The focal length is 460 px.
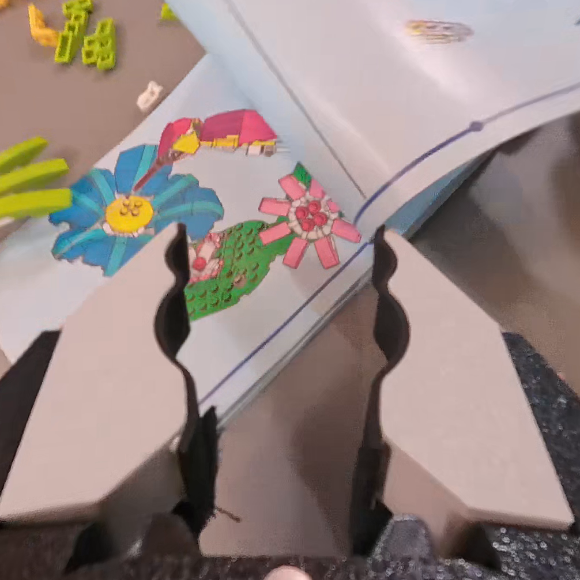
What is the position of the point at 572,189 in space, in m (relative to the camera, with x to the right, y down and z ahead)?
(0.102, -0.037, 0.169)

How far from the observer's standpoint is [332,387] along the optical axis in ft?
0.53

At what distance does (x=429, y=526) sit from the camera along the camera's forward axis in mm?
69

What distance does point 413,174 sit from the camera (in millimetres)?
122

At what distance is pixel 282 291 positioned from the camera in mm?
172

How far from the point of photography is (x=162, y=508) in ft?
0.24

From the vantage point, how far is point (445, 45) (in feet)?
0.44

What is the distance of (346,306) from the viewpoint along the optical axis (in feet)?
0.56

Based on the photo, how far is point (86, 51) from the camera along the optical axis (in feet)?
0.76

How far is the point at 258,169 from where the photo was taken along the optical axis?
0.626ft

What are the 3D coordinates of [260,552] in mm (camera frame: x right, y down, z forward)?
(-9, 82, 148)

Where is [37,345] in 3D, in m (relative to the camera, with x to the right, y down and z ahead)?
(-0.048, 0.010, 0.088)
